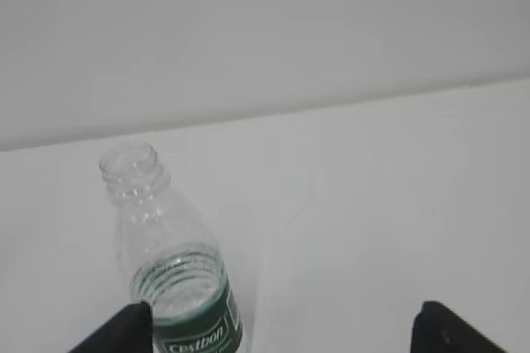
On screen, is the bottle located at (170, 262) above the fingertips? Yes.
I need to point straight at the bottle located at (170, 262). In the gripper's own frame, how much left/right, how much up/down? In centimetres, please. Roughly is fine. Move the gripper 5 centimetres left and 5 centimetres down.
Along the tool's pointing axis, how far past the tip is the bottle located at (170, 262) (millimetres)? Roughly 124 millimetres ahead of the tips.
